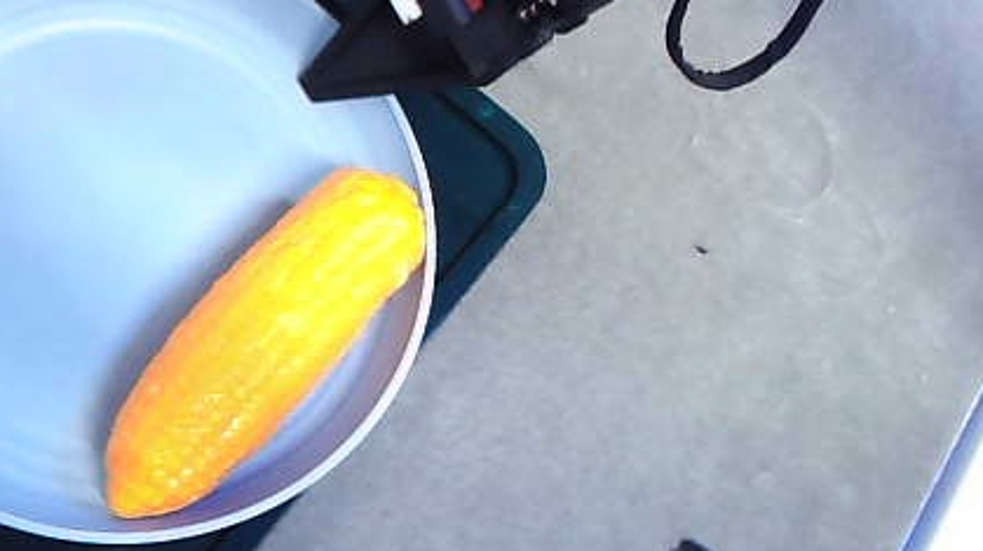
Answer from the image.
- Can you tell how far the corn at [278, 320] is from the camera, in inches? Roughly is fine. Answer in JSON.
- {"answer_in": 13}
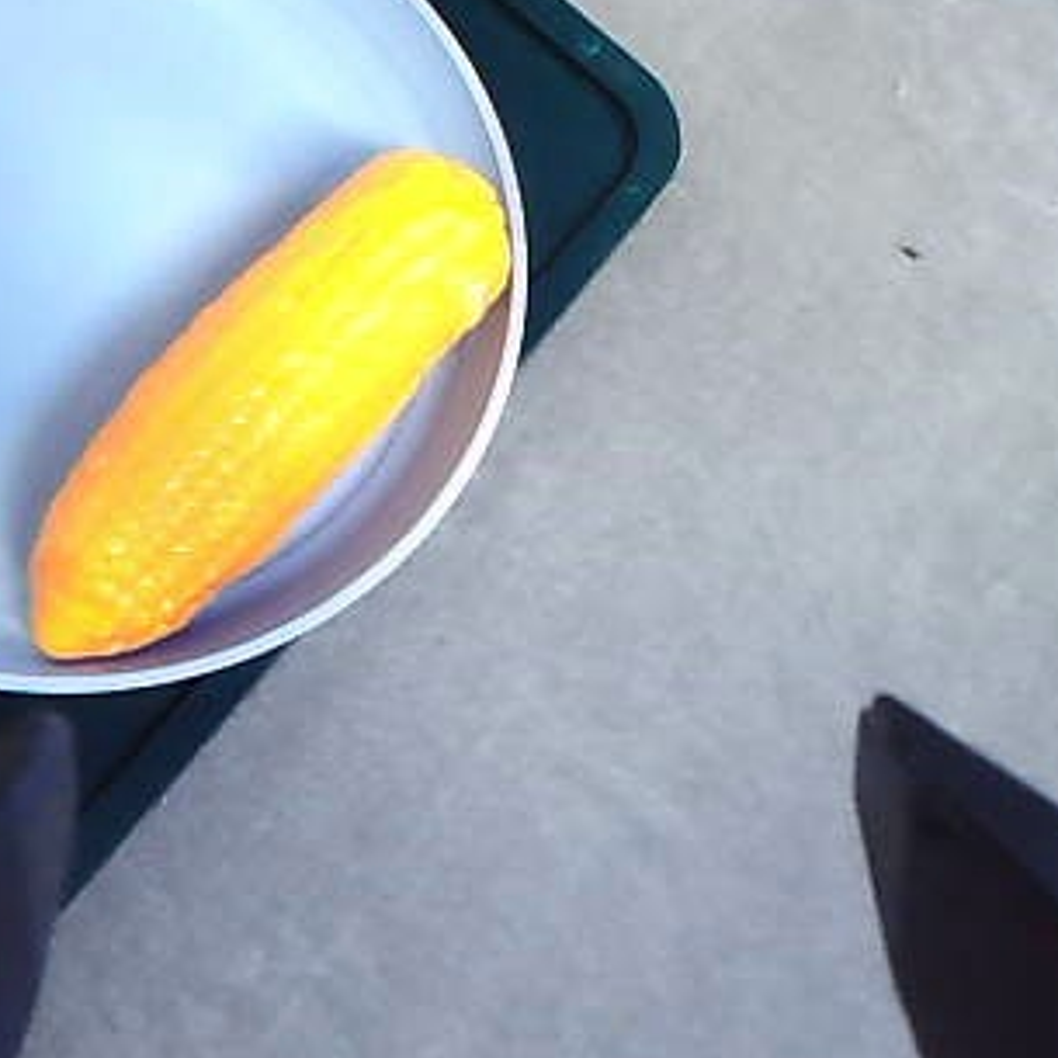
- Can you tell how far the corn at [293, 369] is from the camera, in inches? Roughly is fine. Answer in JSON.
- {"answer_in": 13}
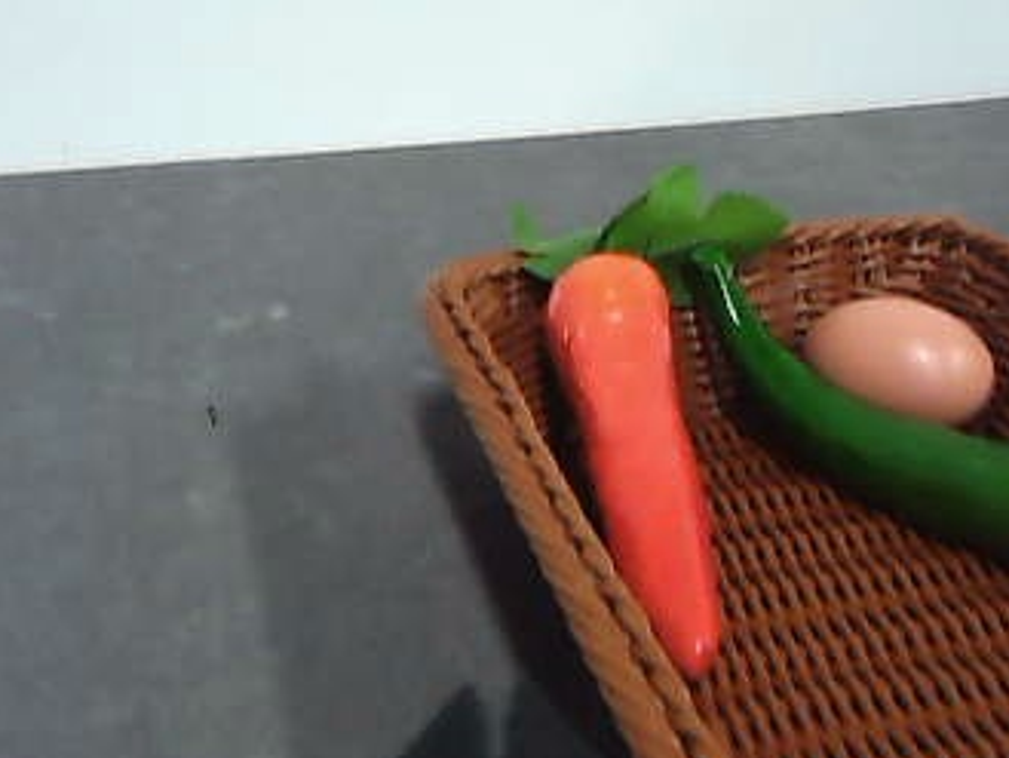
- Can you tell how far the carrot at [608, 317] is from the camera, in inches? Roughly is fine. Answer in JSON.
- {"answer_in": 16}
